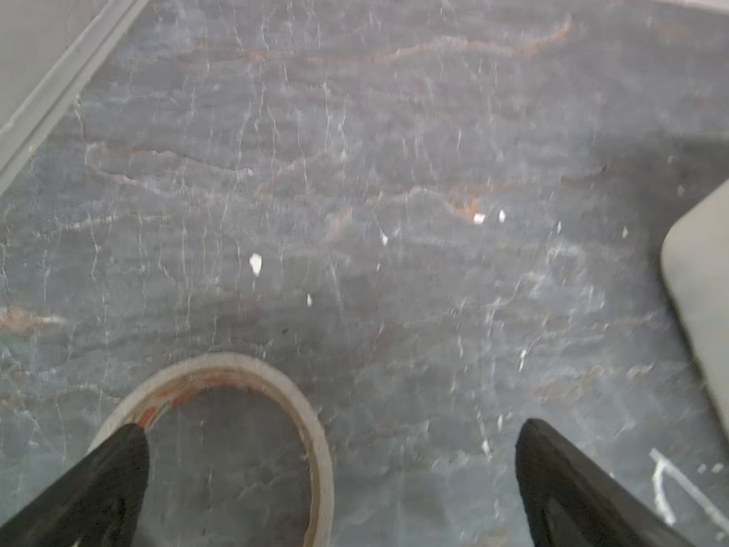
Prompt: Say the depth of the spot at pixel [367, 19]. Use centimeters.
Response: About 29.5 centimeters.

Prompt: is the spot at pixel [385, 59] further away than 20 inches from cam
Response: No.

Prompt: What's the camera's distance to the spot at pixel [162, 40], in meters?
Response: About 0.261 meters.

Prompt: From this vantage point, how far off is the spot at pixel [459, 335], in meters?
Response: About 0.195 meters.

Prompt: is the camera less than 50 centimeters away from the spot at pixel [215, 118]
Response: Yes.

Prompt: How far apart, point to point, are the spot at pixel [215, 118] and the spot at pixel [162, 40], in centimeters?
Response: About 9.2 centimeters.

